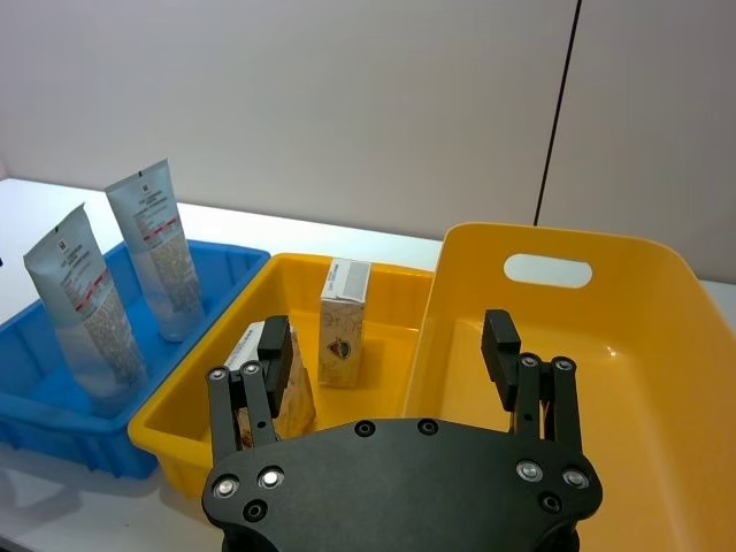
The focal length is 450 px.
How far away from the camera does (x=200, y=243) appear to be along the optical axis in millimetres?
487

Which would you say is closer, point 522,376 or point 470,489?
point 470,489

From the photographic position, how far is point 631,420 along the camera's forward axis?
1.270 ft

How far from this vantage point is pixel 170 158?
0.686 meters

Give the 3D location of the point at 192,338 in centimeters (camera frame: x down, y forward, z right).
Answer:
(5.1, 36.2, -14.3)

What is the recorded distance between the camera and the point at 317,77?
0.563 metres

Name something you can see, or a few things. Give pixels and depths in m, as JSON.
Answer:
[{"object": "yellow tray", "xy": [252, 306], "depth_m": 0.422}]

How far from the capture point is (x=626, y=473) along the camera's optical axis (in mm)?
346

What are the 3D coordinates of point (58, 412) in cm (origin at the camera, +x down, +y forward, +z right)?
(9.4, 30.6, -21.4)

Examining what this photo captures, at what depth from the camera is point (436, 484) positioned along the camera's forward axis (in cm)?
10.5

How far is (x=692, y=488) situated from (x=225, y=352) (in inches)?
14.34

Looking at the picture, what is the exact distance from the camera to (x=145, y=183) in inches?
14.94

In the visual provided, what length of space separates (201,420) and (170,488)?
5.2 cm

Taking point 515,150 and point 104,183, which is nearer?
point 515,150

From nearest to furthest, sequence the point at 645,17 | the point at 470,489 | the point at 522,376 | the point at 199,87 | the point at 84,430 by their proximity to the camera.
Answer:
the point at 470,489 → the point at 522,376 → the point at 84,430 → the point at 645,17 → the point at 199,87

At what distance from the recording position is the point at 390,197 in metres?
0.626

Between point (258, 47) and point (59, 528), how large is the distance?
1.743ft

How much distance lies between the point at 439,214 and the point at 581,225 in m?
0.182
